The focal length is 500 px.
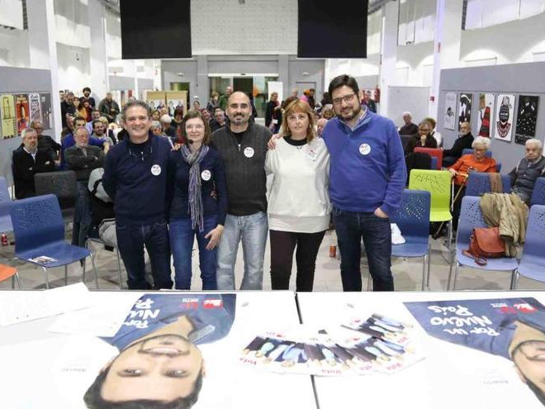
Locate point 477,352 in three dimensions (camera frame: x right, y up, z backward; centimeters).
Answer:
(72, -52, -179)

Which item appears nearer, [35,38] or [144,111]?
[144,111]

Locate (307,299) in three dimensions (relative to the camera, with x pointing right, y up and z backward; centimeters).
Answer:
(15, -41, -218)

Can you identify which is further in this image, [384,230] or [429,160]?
[429,160]

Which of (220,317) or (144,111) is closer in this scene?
(220,317)

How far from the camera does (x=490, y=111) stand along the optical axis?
8543 millimetres

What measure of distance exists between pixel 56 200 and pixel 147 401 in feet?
9.50

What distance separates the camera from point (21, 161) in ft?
17.3

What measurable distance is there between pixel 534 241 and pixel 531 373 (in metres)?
2.35

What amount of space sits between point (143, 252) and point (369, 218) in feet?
4.73

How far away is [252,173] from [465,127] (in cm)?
564

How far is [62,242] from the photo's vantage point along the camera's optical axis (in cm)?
399

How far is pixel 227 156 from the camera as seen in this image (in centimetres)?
291

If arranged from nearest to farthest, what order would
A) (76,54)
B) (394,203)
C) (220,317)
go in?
(220,317), (394,203), (76,54)

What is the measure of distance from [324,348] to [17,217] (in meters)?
2.89

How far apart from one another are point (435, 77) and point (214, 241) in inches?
345

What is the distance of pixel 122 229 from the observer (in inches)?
120

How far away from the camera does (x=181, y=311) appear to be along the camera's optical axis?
80.6 inches

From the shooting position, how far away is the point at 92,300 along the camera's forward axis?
2.14 metres

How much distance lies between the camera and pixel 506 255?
12.7ft

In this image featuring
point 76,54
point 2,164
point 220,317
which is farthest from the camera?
point 76,54

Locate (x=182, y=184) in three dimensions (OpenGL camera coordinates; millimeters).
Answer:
(-554, 122, -3011)

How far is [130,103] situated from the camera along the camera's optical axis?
287 cm
